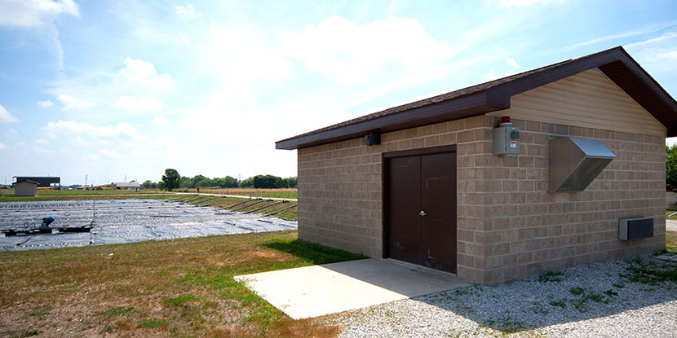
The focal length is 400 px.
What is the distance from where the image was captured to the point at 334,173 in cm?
1059

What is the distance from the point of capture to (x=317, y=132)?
1016cm

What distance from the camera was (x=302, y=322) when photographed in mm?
4844

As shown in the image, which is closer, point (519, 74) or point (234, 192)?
point (519, 74)

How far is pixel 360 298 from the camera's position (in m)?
5.89

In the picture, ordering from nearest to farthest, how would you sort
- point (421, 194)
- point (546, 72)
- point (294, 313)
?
point (294, 313)
point (546, 72)
point (421, 194)

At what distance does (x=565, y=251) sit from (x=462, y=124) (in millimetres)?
3218

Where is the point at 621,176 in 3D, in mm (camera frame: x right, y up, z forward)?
(5989, -156, 8578)

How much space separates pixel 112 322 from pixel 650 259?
396 inches

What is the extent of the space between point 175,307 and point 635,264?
8596 millimetres

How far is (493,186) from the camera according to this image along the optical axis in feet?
21.3

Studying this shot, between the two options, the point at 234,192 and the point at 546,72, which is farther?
the point at 234,192

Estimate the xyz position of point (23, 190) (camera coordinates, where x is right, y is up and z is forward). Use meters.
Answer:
(-41.76, -2.92, 53.62)

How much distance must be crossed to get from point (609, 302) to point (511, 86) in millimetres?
3365

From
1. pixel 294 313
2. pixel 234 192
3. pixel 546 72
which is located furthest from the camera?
pixel 234 192

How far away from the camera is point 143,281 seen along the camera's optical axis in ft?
23.3

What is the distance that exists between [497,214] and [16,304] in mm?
7345

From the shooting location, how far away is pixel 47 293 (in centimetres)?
638

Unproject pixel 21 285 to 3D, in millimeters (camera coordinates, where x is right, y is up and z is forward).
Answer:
(-5425, -1997, 6930)

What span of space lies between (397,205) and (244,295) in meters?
3.79

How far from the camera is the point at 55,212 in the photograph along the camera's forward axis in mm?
26906

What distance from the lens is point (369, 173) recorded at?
923cm

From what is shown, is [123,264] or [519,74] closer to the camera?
[519,74]
